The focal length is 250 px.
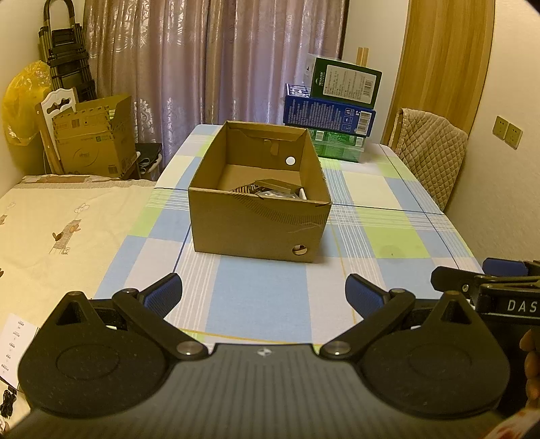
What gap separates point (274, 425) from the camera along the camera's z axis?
36 mm

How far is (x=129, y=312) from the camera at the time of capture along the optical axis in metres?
0.07

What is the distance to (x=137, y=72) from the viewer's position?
56.07 inches

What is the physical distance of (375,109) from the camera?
3.253 feet

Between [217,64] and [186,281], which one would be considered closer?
[186,281]

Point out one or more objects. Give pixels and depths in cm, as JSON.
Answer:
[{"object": "bench", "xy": [388, 216], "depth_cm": 57.0}]

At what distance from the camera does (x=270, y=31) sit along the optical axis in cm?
131.8

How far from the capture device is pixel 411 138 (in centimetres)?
87.3

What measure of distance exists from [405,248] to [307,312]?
283 millimetres

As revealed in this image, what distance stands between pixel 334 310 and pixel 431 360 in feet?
1.12

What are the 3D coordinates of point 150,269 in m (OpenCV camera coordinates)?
(-0.190, 0.092, 0.386)

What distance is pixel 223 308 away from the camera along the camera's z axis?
1.143 feet

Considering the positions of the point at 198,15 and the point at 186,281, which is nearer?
the point at 186,281

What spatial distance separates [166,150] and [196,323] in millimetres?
1795

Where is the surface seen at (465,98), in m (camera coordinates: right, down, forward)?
(0.921, -0.529, 0.780)

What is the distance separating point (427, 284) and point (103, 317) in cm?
51.2

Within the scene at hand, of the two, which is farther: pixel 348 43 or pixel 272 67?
pixel 272 67

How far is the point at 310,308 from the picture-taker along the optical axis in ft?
1.19
